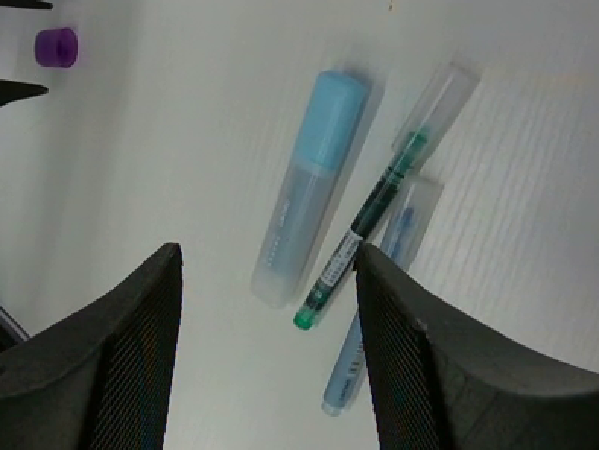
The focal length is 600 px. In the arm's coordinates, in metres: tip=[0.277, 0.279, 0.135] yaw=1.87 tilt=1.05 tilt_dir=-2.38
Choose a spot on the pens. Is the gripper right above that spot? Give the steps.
Pens: at (313, 181)
Spot straight below the gripper: (454, 229)
Offset right in the picture ≈ -0.060 m
Offset up in the picture ≈ 0.020 m
Picture right, in the arm's axes = (cos(yaw), sin(yaw)) = (cos(1.87), sin(1.87)) = (-0.295, 0.956)
Picture up, in the arm's axes = (-sin(yaw), cos(yaw)) = (-0.956, -0.295)
Move = offset right × picture right + offset up × picture up = -0.060 × (-0.295, 0.956) + 0.020 × (-0.956, -0.295) = (-0.001, -0.063) m
Target = tip + move = (0.277, 0.279) + (-0.001, -0.063) = (0.276, 0.216) m
Distance to move = √((-0.001)² + (-0.063)²) = 0.063 m
Lined up (within 0.02 m)? 0.063 ≥ 0.02, so no
